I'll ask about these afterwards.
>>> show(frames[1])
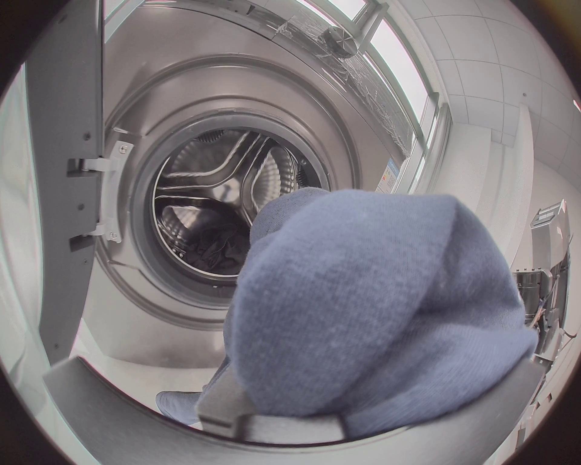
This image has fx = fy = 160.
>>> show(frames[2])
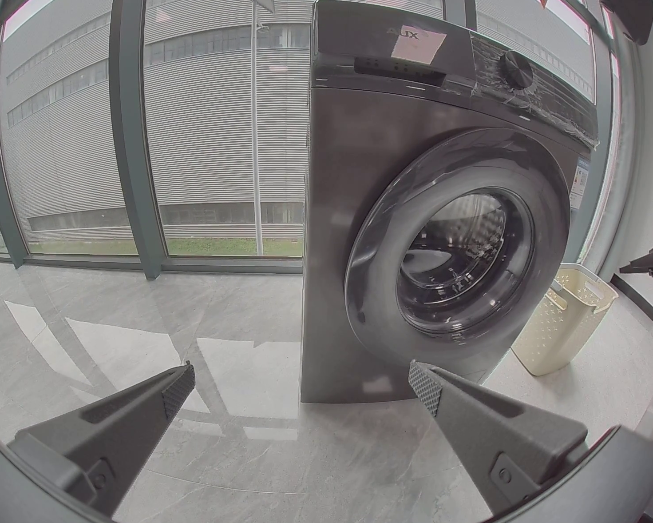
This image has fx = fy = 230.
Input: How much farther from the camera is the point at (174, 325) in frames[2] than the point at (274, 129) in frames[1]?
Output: 59.5 cm
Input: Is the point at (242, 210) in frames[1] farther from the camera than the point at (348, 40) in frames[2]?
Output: yes
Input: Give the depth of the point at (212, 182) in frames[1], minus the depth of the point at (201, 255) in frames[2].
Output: -72.6 cm
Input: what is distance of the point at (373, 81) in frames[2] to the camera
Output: 23.2 cm
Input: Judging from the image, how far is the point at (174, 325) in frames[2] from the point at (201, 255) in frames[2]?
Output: 47.8 cm
